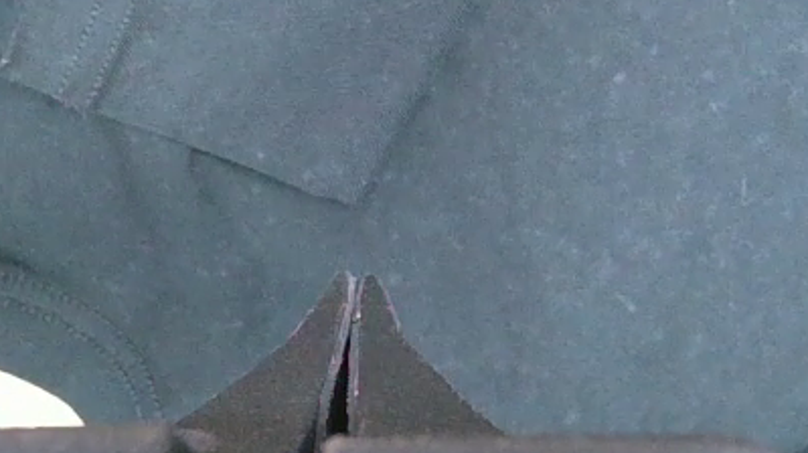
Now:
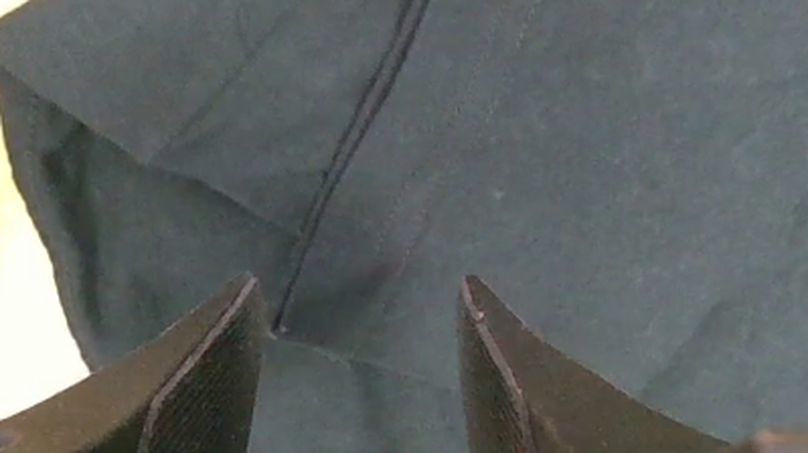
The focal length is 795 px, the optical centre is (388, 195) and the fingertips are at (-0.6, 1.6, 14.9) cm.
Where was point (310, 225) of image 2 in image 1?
out of view
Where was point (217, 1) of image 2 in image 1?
out of view
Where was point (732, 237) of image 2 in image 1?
out of view
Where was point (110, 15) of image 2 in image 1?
out of view
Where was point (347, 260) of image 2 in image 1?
[76, 9]
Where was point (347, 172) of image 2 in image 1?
out of view
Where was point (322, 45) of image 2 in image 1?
out of view
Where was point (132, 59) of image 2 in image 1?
out of view
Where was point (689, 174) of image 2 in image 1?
out of view
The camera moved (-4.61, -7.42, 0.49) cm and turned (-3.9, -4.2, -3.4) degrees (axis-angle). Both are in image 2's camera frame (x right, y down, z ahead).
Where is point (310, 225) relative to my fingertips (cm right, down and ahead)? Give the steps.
Same point in image 1: out of view, so can't triangulate
Estimated depth ≈ 17.4 cm
Right of the camera = (x − centre x) × depth ÷ focal length = (310 − 388) × 17.4 ÷ 795 = -1.7 cm
Down from the camera = (y − centre y) × depth ÷ focal length = (225 − 195) × 17.4 ÷ 795 = 0.7 cm
From the fingertips = (right, down, depth) − fingertips = (-1.7, 0.7, 17.4) − (-0.6, 1.6, 14.9) = (-1.1, -0.9, 2.5) cm
Between the fingers? no
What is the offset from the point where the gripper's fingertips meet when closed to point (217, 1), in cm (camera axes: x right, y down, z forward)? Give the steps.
Same point in image 1: out of view, so can't triangulate
Estimated depth ≈ 15.1 cm
Right of the camera = (x − centre x) × depth ÷ focal length = (217 − 388) × 15.1 ÷ 795 = -3.2 cm
Down from the camera = (y − centre y) × depth ÷ focal length = (1 − 195) × 15.1 ÷ 795 = -3.7 cm
From the fingertips = (right, down, depth) − fingertips = (-3.2, -3.7, 15.1) − (-0.6, 1.6, 14.9) = (-2.6, -5.3, 0.2) cm
Between the fingers? no
